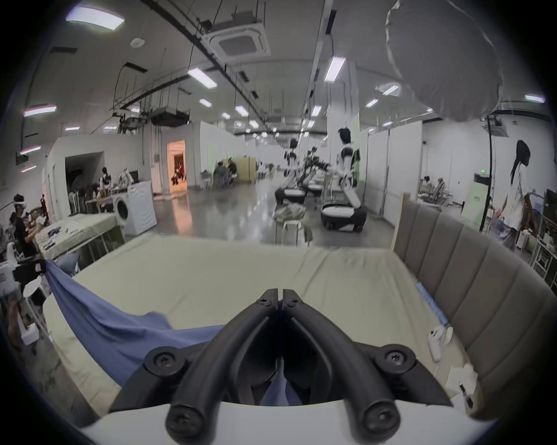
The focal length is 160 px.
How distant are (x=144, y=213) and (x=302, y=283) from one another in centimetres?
294.4

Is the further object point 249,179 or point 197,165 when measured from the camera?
point 249,179

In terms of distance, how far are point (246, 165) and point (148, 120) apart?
5.310m

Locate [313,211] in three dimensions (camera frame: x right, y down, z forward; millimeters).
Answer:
(762, -244, 3506)

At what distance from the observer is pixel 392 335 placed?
0.377 m

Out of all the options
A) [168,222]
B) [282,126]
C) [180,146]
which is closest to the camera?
[168,222]

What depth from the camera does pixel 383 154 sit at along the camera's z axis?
2766 mm

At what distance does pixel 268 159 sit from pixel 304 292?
7991 millimetres

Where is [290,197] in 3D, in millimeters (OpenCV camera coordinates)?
(290, -589, 3818)

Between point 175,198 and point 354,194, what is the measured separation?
5703 mm

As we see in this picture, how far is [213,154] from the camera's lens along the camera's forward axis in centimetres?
733.6

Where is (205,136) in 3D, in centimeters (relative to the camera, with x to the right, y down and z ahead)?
(-335.6, -398.3, 650.4)

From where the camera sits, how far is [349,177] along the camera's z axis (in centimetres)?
219.5

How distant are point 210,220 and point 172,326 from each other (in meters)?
2.802

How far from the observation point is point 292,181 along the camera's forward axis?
4229mm

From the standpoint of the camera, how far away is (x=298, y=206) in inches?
64.02

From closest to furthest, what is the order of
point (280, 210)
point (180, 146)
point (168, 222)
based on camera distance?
1. point (280, 210)
2. point (168, 222)
3. point (180, 146)

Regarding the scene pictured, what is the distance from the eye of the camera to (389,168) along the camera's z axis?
101.22 inches

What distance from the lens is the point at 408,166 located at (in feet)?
6.436

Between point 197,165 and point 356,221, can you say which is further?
point 197,165

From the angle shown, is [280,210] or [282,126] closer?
[280,210]

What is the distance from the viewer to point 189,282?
656 mm

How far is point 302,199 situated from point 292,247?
297.2 cm
